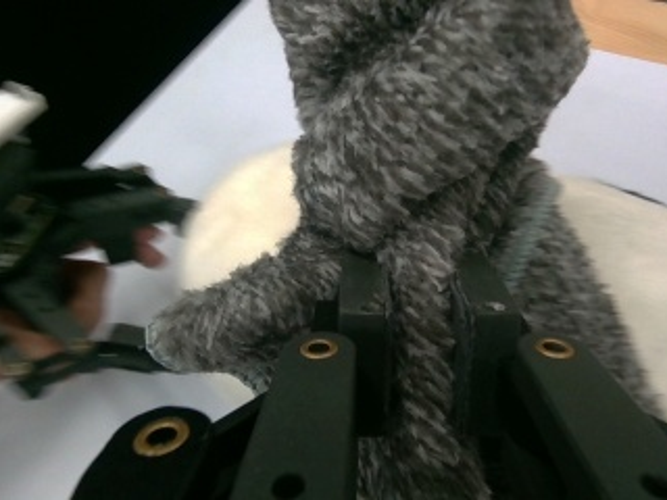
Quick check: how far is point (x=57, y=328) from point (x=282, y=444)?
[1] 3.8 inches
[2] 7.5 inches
[2]
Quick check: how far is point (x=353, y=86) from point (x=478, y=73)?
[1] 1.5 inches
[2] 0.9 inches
[2]
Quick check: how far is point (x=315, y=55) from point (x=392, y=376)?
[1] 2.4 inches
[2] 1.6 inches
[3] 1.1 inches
[1]
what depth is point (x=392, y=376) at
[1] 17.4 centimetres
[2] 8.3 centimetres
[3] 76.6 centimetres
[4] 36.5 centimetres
[2]
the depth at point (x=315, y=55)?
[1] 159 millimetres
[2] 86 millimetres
[2]
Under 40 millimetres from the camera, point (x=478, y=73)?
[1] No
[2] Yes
[1]
